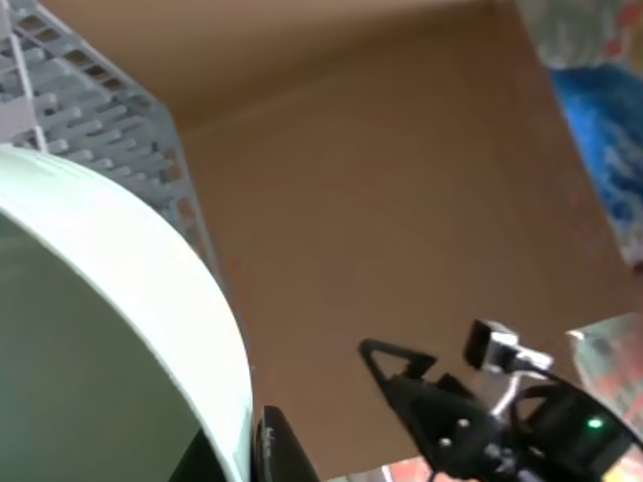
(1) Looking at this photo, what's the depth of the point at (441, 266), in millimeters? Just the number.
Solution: 1014
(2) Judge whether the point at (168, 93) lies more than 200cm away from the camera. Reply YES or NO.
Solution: NO
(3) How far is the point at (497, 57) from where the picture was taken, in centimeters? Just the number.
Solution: 103.7
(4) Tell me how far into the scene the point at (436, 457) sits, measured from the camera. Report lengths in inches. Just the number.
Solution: 17.4
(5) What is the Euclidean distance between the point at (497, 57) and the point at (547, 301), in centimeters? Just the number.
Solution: 45.3
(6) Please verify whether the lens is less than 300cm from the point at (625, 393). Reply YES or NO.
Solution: YES
